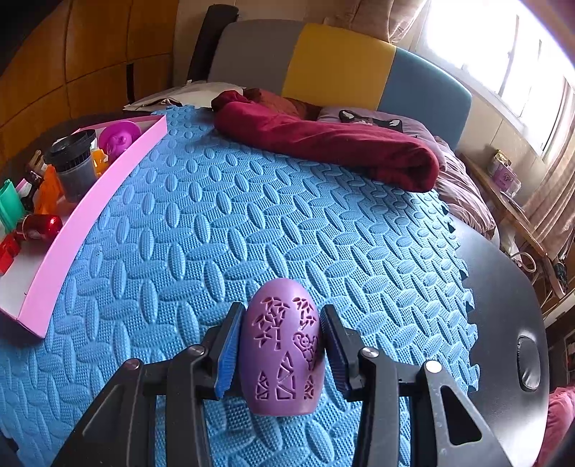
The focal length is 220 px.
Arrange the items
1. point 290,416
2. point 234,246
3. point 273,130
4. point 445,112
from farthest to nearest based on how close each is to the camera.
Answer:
point 445,112
point 273,130
point 234,246
point 290,416

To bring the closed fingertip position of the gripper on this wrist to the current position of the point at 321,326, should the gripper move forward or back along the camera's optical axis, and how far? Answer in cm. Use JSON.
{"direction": "back", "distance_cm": 2.3}

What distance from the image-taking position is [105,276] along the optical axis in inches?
4.69

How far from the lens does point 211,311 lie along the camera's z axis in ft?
0.409

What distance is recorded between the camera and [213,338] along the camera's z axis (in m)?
0.089

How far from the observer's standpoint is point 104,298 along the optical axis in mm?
110

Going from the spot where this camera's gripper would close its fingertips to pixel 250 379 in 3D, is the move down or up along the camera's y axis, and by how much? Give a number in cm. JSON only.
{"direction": "down", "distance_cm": 2.0}

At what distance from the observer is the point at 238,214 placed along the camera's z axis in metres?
0.179

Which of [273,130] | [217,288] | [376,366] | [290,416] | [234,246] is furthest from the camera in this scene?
[273,130]

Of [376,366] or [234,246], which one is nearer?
[376,366]

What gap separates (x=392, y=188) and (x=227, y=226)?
23.3cm

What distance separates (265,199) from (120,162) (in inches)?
5.96

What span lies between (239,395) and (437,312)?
172 mm

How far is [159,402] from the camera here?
0.085 metres

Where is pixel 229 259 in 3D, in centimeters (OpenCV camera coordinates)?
(-3.7, 0.6, 15.1)

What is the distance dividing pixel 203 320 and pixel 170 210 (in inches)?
3.97

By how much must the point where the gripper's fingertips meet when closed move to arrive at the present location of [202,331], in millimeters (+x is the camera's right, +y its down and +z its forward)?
(-47, 10, -13)

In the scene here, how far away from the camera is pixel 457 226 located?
11.63 inches

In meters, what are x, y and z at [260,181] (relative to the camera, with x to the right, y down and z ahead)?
(-0.022, -0.070, 0.214)

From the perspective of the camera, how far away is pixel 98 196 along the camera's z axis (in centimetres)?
13.7

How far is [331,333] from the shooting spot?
9.3cm

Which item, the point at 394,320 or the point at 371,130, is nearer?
the point at 394,320

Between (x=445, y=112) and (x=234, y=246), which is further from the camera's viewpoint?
(x=445, y=112)

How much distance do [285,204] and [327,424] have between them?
0.176 meters

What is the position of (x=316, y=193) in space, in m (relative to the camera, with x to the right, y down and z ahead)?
(0.035, -0.059, 0.220)

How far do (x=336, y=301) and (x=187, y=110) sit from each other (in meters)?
0.423

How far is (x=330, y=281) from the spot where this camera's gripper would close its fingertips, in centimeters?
4.6
